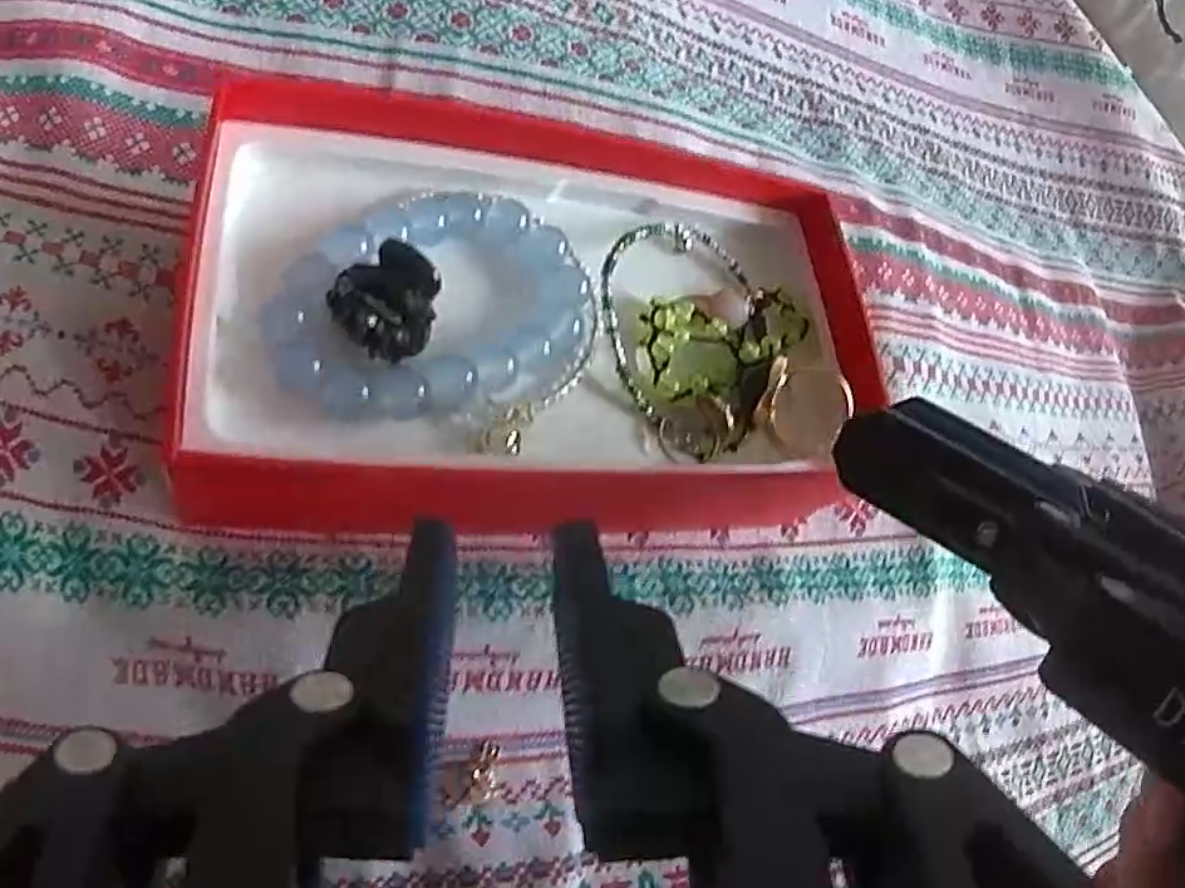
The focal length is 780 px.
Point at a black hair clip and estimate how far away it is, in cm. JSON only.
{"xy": [386, 302], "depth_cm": 16.3}
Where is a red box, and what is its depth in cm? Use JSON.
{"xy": [498, 506], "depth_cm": 16.7}
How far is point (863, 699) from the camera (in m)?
0.209
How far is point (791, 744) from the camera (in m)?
0.068
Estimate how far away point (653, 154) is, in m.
0.200
